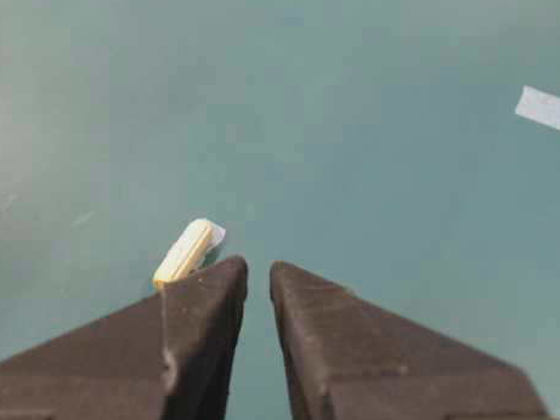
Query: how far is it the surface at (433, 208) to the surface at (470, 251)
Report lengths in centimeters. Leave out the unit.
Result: 2.0
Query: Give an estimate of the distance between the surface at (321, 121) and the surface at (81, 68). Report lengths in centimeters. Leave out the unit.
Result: 8.3
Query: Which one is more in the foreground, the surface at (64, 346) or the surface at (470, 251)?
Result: surface at (64, 346)
